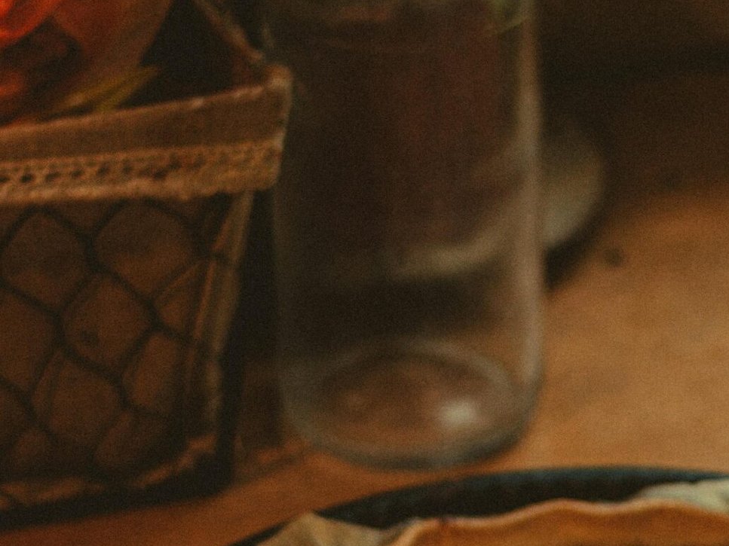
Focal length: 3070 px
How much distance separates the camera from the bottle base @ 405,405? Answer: 98.0 centimetres, roughly.
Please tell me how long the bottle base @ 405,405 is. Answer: 7.9 centimetres, roughly.
